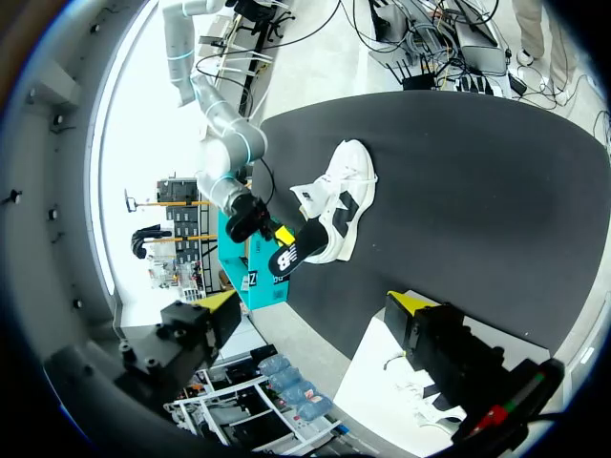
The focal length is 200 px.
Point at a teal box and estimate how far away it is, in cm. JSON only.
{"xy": [265, 290], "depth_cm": 64.8}
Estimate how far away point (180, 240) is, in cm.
246.8
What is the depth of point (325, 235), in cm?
43.0
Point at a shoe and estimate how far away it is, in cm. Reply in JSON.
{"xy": [340, 195], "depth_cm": 40.9}
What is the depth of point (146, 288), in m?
2.593
